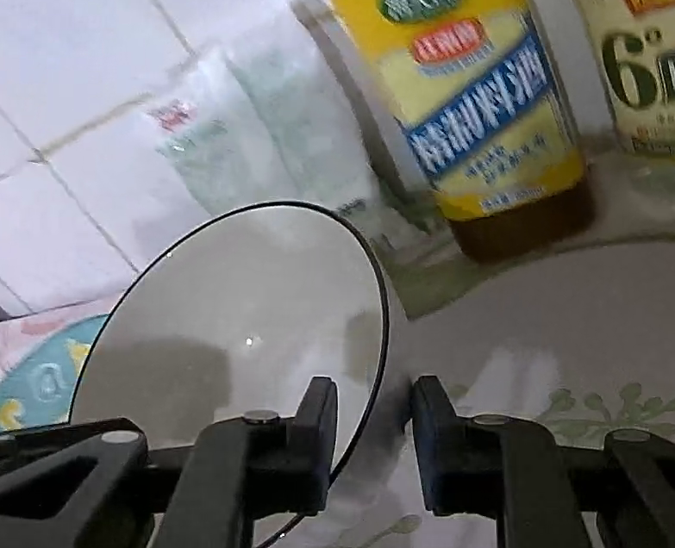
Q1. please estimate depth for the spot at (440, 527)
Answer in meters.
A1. Roughly 0.241 m

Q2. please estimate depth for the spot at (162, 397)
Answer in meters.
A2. Roughly 0.202 m

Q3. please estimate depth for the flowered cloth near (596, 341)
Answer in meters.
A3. Roughly 0.263 m

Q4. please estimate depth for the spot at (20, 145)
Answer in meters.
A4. Roughly 0.403 m

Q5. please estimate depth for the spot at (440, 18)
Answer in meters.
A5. Roughly 0.236 m

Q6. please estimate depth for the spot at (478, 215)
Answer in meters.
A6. Roughly 0.306 m

